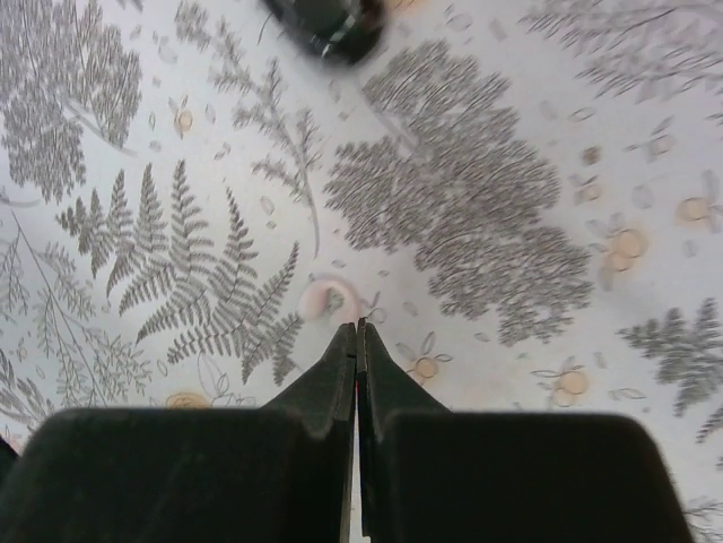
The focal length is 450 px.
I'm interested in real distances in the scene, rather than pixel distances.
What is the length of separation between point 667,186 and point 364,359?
136 millimetres

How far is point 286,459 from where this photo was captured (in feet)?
0.118

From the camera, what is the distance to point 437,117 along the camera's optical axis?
181mm

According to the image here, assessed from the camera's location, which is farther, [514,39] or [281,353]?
[281,353]

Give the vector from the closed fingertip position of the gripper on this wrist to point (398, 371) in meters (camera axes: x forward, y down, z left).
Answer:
(-0.049, 0.002, -0.010)

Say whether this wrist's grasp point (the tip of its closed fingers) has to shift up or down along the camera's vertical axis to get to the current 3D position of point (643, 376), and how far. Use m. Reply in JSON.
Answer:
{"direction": "down", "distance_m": 0.020}

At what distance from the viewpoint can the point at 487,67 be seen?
0.569ft

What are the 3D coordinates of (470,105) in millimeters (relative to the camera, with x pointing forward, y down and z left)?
(177, -68, -44)

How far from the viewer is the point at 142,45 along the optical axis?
21.3 centimetres

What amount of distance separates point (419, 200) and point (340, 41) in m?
0.069

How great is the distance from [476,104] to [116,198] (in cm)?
18.4

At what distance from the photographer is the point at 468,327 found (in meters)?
0.191

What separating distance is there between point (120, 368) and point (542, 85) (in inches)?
9.94

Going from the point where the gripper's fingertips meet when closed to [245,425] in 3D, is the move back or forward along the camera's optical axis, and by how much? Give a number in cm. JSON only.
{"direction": "back", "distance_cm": 11.6}

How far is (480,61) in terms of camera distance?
0.174 m

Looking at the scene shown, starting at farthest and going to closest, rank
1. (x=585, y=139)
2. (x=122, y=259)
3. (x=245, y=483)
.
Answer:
(x=122, y=259) > (x=585, y=139) > (x=245, y=483)

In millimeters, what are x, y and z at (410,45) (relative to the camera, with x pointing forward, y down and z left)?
(180, -94, -20)

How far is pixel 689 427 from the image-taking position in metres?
0.173

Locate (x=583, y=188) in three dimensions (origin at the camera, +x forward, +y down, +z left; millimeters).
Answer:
(171, -34, -86)

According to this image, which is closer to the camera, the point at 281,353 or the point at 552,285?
the point at 552,285

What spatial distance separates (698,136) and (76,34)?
0.929ft

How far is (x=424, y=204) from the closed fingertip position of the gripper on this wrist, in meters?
0.069

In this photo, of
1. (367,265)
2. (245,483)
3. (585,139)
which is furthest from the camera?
(367,265)

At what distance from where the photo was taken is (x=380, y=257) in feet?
0.646

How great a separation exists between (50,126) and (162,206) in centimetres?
8.1

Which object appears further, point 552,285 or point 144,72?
point 144,72

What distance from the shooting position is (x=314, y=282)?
0.680 ft
